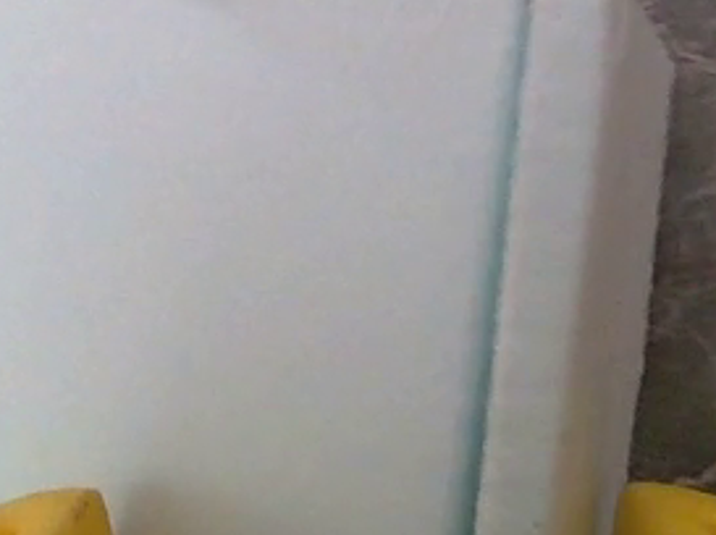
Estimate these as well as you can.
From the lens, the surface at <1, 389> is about 11 centimeters away.
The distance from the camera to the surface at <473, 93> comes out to 9 centimeters.
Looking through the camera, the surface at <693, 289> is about 11 centimeters away.
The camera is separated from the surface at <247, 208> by 10 centimeters.
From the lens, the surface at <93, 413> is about 10 centimeters away.
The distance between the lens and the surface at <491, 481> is 9 centimeters.
